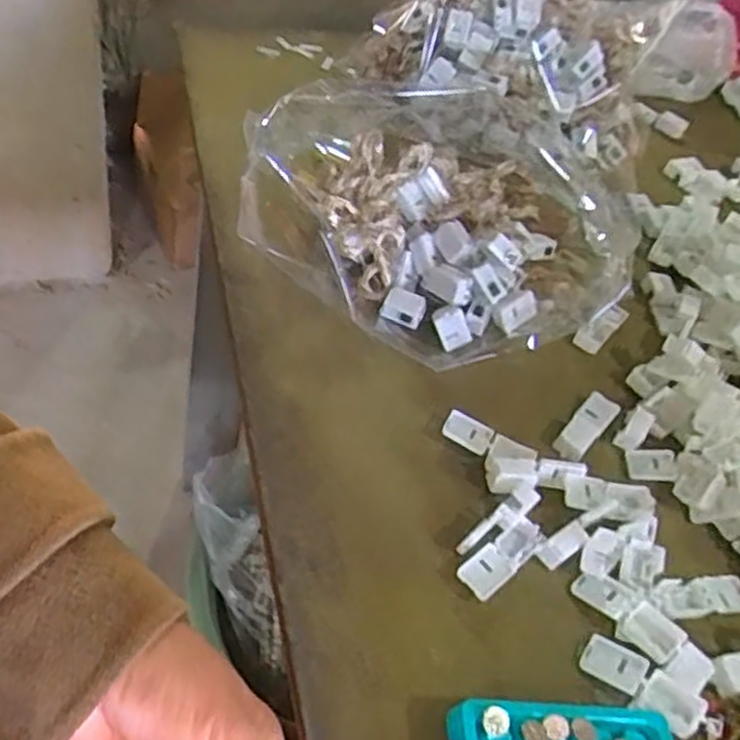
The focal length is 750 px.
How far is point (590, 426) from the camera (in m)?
0.453
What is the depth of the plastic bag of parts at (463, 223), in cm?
50.2
